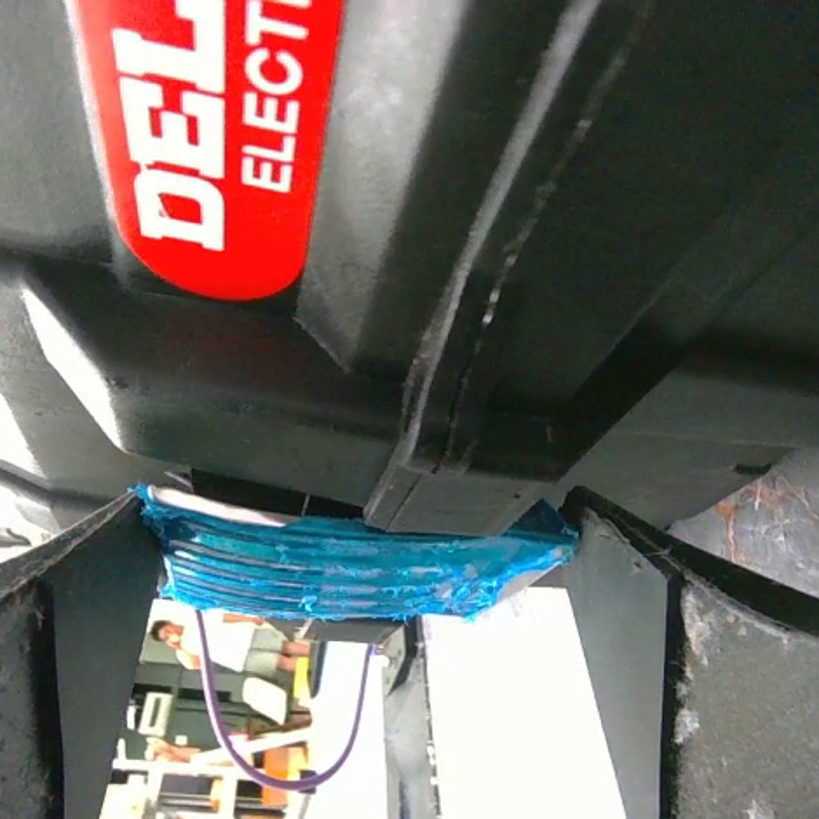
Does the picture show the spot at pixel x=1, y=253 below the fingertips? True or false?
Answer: False.
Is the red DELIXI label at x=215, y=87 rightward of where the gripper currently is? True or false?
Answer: False.
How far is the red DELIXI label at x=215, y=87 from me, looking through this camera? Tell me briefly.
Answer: Maybe 0.065 m.
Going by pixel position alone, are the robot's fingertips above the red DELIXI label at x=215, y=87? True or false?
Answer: False.
